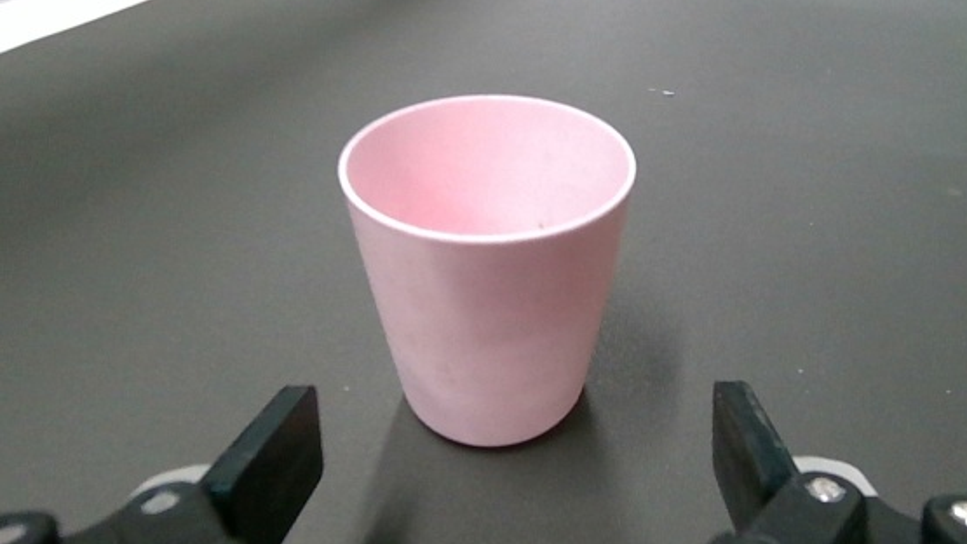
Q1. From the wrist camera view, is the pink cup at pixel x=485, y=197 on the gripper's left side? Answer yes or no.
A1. yes

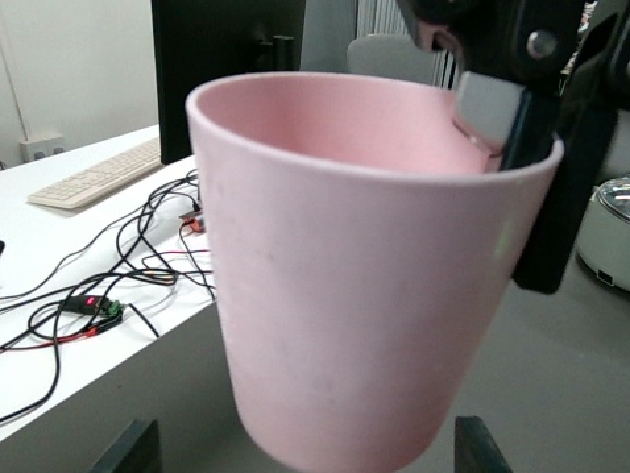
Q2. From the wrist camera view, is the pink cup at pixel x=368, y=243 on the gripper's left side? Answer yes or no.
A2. no

